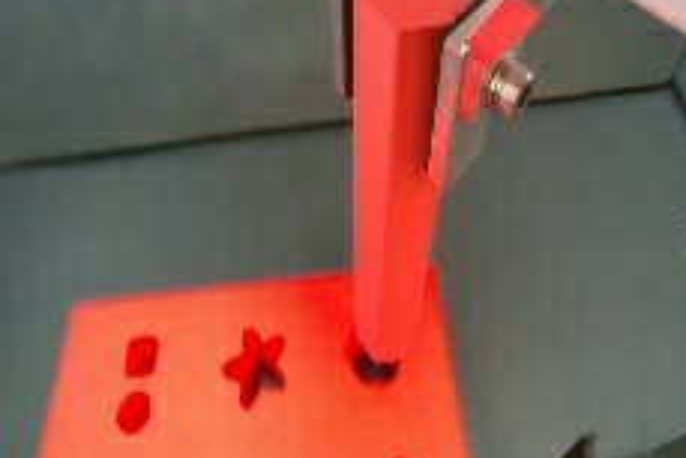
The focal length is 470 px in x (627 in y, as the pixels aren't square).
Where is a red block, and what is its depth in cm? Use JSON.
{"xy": [262, 396], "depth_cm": 26.6}
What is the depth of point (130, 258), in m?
0.36
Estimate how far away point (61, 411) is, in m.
0.26
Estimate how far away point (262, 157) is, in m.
0.41
